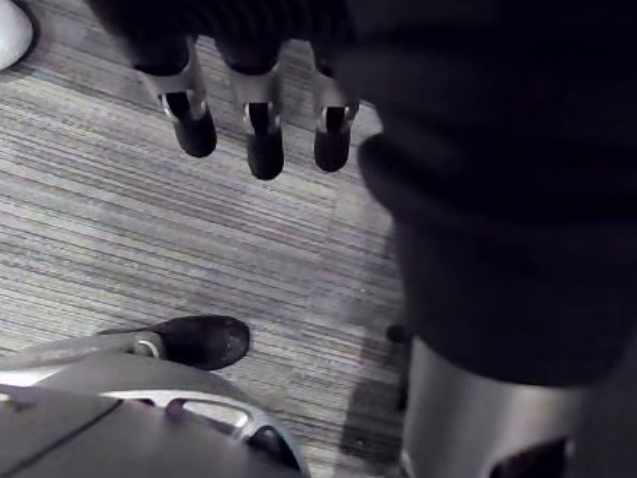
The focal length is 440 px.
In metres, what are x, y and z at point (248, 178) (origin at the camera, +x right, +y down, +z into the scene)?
(-0.091, -0.078, 0.563)

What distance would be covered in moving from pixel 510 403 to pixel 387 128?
0.05m

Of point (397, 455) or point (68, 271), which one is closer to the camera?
point (68, 271)

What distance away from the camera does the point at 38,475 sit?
2.75 inches

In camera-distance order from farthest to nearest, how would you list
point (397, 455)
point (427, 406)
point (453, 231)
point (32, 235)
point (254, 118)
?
point (397, 455) → point (32, 235) → point (254, 118) → point (427, 406) → point (453, 231)

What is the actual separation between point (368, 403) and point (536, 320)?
0.56 m

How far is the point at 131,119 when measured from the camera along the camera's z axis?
1.723ft

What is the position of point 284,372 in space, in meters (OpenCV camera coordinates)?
(-0.043, 0.169, 0.561)

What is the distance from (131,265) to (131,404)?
1.494 ft

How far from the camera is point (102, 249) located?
20.13 inches

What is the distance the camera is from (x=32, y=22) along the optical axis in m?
0.50

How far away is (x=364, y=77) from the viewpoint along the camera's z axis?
0.06 m

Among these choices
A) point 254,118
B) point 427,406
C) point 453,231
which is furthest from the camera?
point 254,118

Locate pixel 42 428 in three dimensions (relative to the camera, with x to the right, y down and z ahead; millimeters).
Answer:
(-50, 34, 81)

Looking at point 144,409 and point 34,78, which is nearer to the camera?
point 144,409

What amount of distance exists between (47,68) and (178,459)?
0.56 metres

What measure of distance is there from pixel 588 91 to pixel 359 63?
0.03 metres

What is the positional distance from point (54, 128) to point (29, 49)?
9.7 centimetres

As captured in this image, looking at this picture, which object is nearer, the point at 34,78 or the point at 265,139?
the point at 265,139

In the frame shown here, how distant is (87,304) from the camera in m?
0.51

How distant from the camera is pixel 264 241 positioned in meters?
0.57

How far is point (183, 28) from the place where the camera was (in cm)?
8.0

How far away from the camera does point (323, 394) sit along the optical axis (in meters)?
0.57
